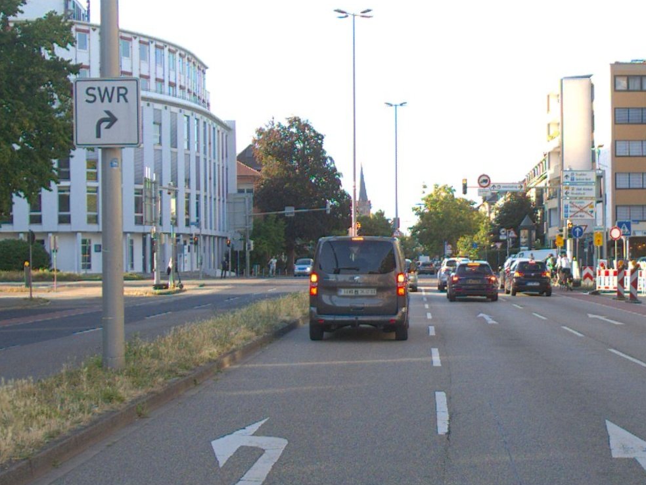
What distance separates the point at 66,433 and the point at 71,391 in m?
2.11

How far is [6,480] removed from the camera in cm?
716

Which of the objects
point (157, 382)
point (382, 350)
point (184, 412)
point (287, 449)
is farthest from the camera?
point (382, 350)

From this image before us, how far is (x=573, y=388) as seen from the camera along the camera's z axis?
12.5 metres

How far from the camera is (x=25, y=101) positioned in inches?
1664

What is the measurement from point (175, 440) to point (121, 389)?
6.73 feet

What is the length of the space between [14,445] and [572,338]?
14.4m

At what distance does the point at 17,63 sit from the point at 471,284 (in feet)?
74.5

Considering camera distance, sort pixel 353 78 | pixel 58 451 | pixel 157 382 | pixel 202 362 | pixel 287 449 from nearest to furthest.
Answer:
1. pixel 58 451
2. pixel 287 449
3. pixel 157 382
4. pixel 202 362
5. pixel 353 78

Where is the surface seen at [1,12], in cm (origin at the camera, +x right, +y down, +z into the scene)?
(-1207, -830, 4188)

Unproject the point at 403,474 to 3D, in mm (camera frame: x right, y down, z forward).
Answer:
(588, 1604, 7673)

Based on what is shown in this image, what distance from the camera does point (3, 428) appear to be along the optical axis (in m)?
8.67

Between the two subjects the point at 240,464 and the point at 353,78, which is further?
the point at 353,78

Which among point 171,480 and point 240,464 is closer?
point 171,480

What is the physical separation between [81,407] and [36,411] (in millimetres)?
781

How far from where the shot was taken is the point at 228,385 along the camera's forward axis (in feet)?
42.7

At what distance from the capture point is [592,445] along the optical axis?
872 cm

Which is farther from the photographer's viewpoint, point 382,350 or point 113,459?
point 382,350

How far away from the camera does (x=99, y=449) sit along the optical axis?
8.97 m

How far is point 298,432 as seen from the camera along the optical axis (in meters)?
9.75

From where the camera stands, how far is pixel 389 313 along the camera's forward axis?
1918 centimetres

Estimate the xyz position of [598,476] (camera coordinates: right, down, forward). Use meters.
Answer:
(2.02, 1.64, 7.63)

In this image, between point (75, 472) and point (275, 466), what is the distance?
145 centimetres
